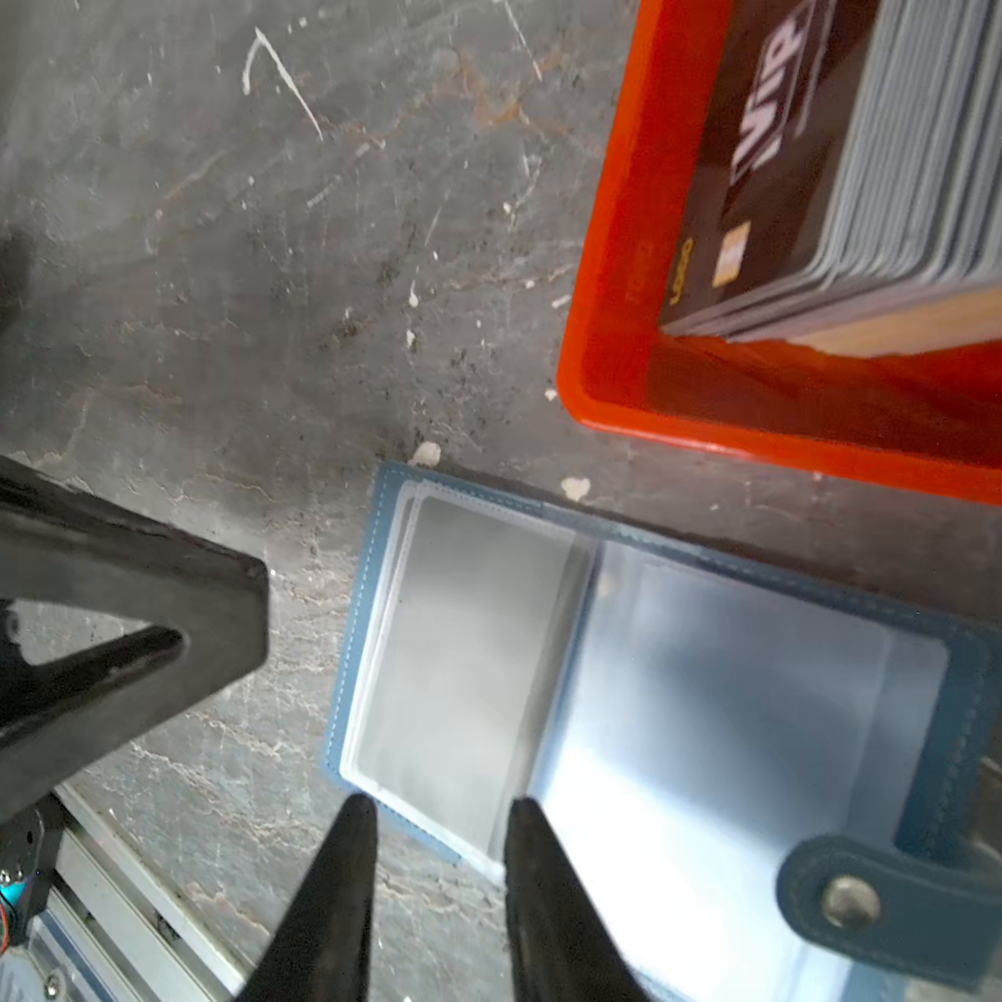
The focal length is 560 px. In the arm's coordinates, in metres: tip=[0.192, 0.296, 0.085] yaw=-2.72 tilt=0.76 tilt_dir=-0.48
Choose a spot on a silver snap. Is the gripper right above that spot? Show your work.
Silver snap: pixel (850, 900)
Going straight down, the gripper lands at: (559, 724)
Error right in the image ≈ 0.061 m
Error up in the image ≈ -0.018 m
Image right, in the arm's axes = (cos(yaw), sin(yaw)) = (cos(-2.72), sin(-2.72)) = (-0.912, -0.409)
Image up, in the arm's axes = (-sin(yaw), cos(yaw)) = (0.409, -0.912)
Move = error right × image right + error up × image up = 0.061 × (-0.912, -0.409) + (-0.018) × (0.409, -0.912) = (-0.063, -0.009) m
New position = tip + move = (0.192, 0.296) + (-0.063, -0.009) = (0.129, 0.287) m
Length of the move = √((-0.063)² + (-0.009)²) = 0.064 m
Lined up (within 0.02 m)? 0.064 ≥ 0.02, so no
